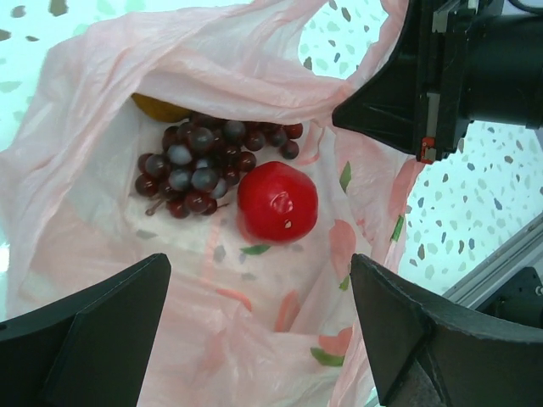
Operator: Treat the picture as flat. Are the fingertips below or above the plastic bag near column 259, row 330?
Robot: above
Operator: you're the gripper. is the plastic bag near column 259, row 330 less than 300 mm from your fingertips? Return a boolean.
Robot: true
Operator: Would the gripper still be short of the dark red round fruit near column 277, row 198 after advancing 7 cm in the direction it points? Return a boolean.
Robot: true
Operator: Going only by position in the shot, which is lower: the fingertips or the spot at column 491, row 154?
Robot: the fingertips
